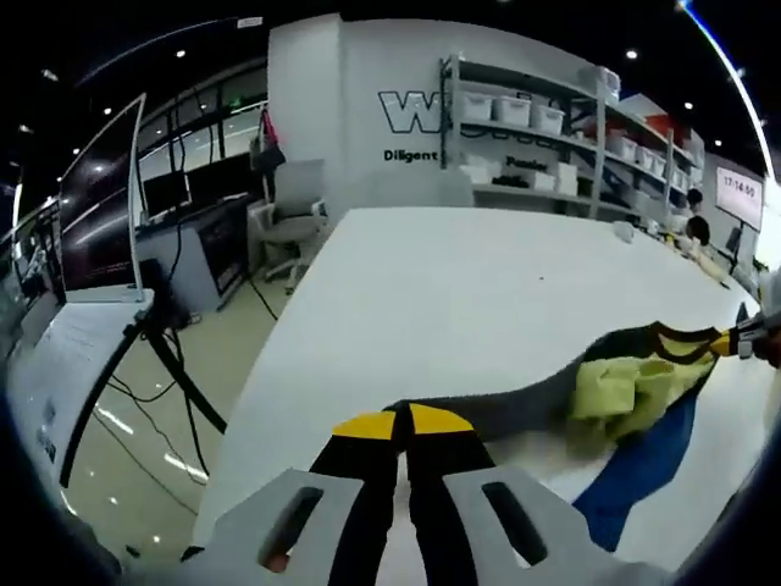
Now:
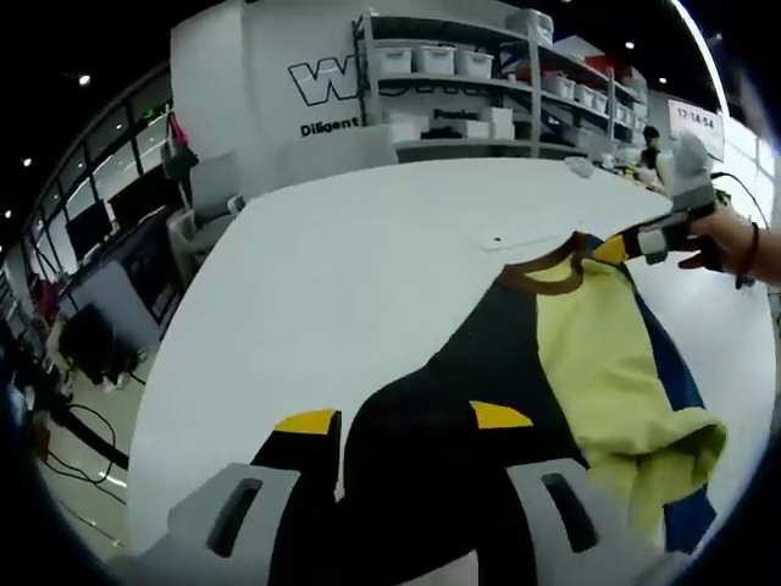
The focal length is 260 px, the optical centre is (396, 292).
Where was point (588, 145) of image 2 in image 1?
[643, 208]
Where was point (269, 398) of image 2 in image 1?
[392, 338]
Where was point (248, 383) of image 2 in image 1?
[376, 329]
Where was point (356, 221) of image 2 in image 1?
[445, 249]
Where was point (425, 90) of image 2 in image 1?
[500, 137]
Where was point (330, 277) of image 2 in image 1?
[430, 281]
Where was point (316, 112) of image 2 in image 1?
[400, 140]
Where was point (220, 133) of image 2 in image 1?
[309, 140]
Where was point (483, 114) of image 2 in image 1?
[551, 167]
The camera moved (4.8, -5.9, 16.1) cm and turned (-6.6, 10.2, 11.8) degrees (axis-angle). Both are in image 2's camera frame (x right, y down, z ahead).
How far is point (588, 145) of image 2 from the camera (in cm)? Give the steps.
Same point in image 1: (643, 208)
Lens distortion: too large to triangulate
Estimated depth ≈ 194.8 cm
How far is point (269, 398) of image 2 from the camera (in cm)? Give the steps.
Same point in image 1: (392, 338)
Lens distortion: too large to triangulate
Estimated depth ≈ 18.3 cm
